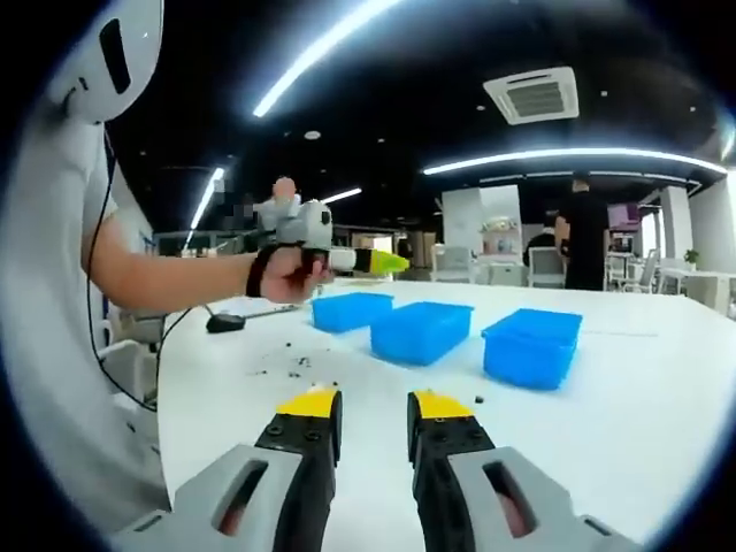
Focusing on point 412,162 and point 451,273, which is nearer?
point 451,273

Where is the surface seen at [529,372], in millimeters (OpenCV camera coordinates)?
(177, 107, 219)

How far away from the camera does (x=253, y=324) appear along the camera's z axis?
525 mm

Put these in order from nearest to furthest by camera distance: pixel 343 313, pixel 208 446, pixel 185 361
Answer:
pixel 208 446 < pixel 185 361 < pixel 343 313

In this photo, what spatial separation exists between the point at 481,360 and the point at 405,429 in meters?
0.18

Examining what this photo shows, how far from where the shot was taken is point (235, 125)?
7.603 ft

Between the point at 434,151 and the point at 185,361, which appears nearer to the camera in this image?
the point at 185,361

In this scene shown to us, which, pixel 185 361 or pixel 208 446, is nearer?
pixel 208 446

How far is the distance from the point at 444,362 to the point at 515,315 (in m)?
0.15

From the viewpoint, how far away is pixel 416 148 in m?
3.32

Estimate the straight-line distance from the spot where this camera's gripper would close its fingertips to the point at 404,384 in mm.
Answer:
156

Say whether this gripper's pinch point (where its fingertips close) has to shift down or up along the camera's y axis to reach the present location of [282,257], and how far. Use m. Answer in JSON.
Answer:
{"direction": "up", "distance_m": 0.082}

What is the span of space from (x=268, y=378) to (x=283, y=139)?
355.8cm

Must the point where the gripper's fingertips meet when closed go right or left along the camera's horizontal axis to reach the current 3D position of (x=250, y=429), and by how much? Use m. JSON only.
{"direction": "left", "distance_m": 0.124}

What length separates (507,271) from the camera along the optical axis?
2.77 meters

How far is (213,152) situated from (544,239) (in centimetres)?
462.7

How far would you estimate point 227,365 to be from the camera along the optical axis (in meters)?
0.30

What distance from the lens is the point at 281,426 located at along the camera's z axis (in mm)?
67

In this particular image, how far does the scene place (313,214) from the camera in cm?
31.1

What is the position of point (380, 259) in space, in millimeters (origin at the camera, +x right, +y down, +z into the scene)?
(8, -22, 285)

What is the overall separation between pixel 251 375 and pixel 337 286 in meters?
0.96

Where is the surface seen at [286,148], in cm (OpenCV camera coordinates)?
(-132.2, -197.1, 317.6)

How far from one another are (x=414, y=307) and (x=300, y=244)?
0.845 ft

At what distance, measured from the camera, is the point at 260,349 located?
1.227ft

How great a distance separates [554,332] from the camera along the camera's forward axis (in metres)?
0.31

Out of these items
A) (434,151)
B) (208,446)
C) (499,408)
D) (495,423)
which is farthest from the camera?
(434,151)

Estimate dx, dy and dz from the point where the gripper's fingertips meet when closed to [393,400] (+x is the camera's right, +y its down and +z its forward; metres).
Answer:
(0.010, 0.073, 0.103)
